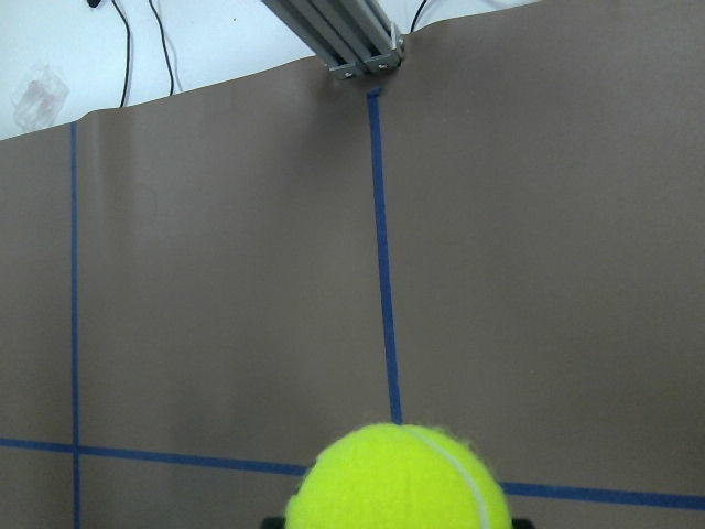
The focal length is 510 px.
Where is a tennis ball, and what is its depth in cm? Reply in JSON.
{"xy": [388, 476], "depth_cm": 13.0}
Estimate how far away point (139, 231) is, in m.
0.577
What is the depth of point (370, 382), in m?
0.458
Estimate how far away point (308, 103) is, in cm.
50.0
